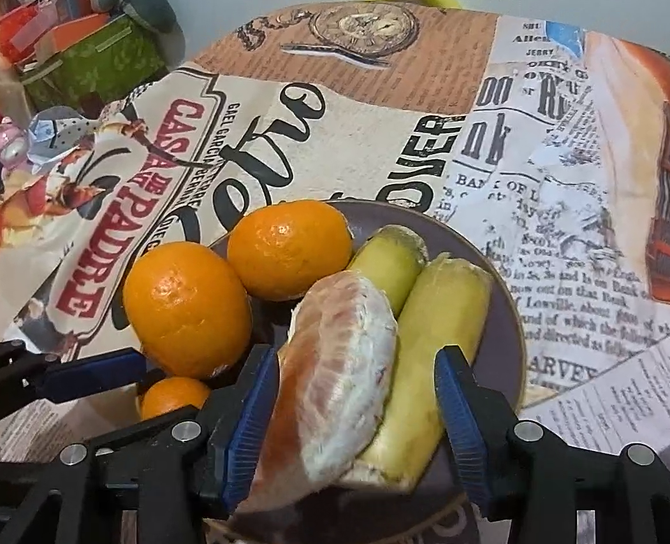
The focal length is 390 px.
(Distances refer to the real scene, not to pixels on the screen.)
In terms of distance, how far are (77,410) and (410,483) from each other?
0.195 meters

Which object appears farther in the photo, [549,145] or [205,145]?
[205,145]

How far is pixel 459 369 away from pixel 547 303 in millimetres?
127

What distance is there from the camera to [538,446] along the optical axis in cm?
6.8

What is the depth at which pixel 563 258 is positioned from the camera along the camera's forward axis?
0.211m

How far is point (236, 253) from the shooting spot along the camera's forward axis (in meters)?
0.183

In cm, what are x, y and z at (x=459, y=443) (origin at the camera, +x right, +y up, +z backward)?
(3.0, -4.2, -8.7)

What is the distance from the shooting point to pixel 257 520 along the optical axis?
13.8 centimetres

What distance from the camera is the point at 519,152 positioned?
270 mm

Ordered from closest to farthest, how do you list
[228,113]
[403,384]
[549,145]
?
1. [403,384]
2. [549,145]
3. [228,113]

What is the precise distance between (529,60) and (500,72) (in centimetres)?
4.0

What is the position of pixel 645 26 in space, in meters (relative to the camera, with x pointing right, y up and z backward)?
(0.916, 0.728, -0.721)

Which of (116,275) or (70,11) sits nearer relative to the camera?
(116,275)

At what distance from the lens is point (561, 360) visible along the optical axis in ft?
0.567

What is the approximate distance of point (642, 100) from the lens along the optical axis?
0.260 meters

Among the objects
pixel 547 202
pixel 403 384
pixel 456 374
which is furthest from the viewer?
pixel 547 202

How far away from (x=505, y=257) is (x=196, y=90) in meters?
0.355

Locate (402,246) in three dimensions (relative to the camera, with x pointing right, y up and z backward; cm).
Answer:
(3.3, 1.3, -19.3)

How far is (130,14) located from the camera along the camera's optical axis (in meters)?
1.101

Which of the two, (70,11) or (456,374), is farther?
(70,11)

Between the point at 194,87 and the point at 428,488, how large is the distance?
422mm

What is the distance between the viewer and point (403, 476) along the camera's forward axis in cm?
12.8

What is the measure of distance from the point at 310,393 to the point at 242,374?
0.035 m
